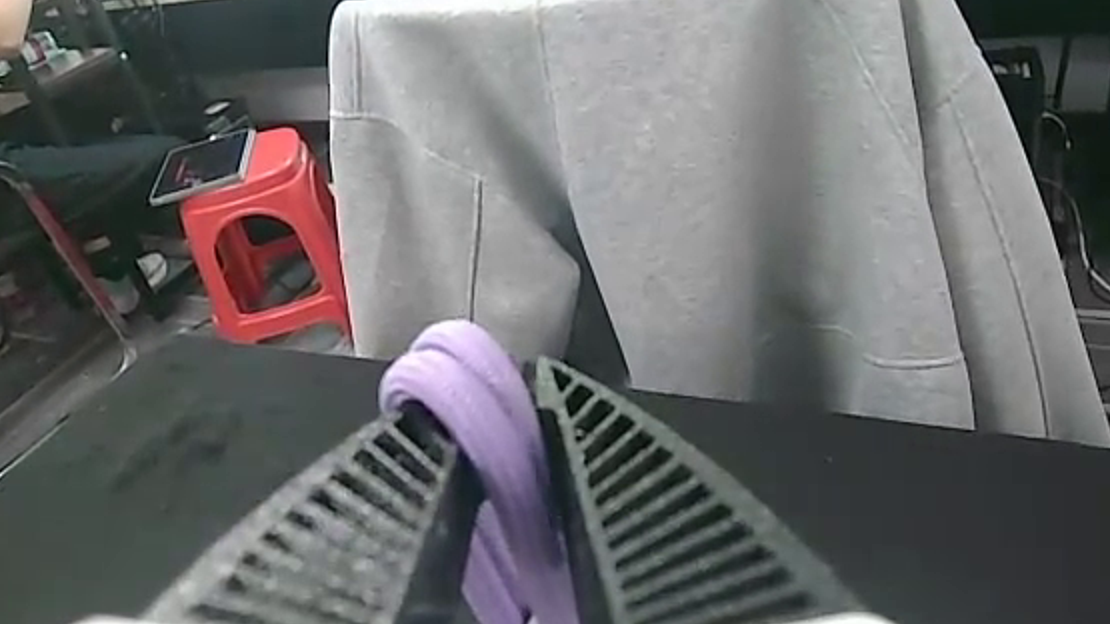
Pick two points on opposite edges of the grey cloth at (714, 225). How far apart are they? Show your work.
Actual span ~ 53.5 cm
Opposite edges: (348, 274), (1032, 183)
Span in the image = sqrt((1032 - 348)**2 + (274 - 183)**2) = 690 px
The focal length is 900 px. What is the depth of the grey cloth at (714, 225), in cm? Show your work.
Distance from the camera = focal length * actual span / span in the image = 900 * 53.5 / 690 = 69.8 cm
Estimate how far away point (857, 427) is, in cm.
55.1
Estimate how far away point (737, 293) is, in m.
0.71
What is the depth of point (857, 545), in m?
0.48
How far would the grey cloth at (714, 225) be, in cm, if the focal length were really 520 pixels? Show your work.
Distance from the camera = focal length * actual span / span in the image = 520 * 53.5 / 690 = 40.3 cm
